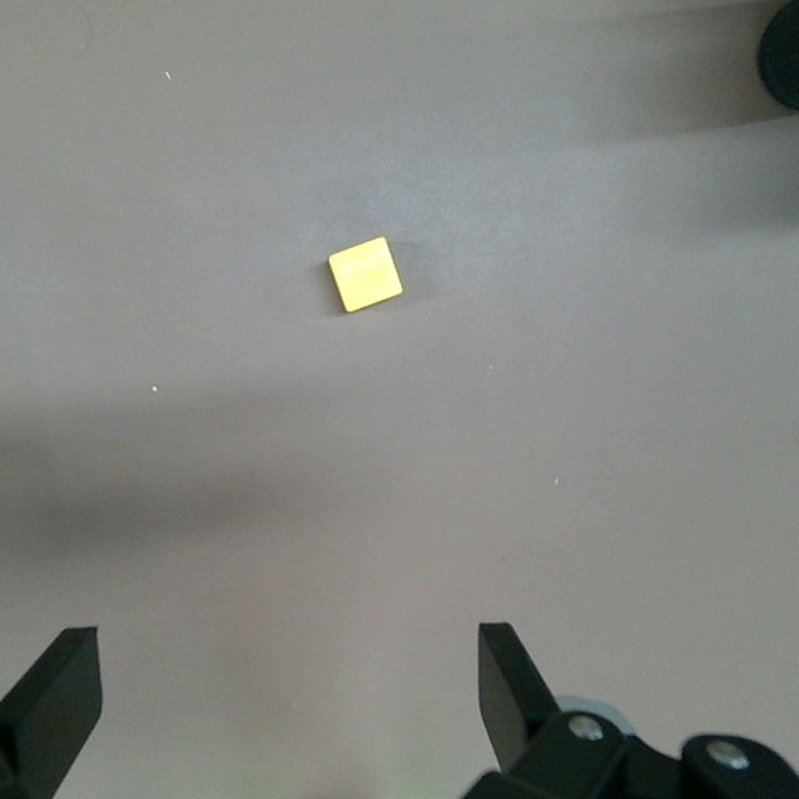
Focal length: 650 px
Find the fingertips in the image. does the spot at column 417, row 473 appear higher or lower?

higher

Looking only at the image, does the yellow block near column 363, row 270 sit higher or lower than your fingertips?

higher

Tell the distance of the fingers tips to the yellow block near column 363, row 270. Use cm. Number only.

42.2

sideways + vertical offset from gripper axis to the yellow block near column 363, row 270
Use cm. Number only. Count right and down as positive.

[4.1, -12.6]

